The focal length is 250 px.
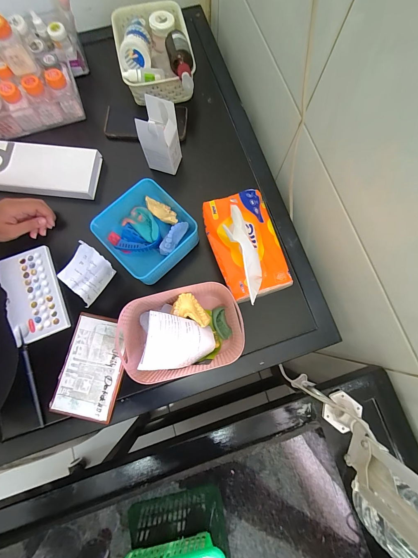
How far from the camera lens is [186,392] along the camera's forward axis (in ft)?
1.351

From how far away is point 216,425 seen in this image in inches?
14.18

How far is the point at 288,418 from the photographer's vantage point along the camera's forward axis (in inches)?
14.01

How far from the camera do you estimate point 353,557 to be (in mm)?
312

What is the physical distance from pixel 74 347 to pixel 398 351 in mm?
489

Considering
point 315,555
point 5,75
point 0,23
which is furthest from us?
point 5,75

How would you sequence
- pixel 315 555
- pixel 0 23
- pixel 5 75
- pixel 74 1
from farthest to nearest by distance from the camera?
1. pixel 74 1
2. pixel 5 75
3. pixel 0 23
4. pixel 315 555

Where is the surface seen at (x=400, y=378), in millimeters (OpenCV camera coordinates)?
(275, 141, 354)

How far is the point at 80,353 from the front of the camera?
41.3 cm

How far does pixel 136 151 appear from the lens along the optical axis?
0.500 m

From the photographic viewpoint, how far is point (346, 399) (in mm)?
350

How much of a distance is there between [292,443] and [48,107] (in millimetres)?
685

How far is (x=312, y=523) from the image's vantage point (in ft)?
1.045

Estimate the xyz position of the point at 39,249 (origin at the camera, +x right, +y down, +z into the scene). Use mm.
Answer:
(-296, -53, 447)

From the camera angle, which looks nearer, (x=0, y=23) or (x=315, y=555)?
(x=315, y=555)

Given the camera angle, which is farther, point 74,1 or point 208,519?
point 74,1

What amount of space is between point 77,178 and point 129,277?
0.639 ft

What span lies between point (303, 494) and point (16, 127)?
0.756 m

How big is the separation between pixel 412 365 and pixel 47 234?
0.613m

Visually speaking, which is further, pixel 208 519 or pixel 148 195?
pixel 148 195

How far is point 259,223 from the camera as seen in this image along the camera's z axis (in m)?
0.412

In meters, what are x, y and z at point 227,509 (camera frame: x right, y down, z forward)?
(0.025, 0.288, 0.321)

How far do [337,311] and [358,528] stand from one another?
0.302 meters
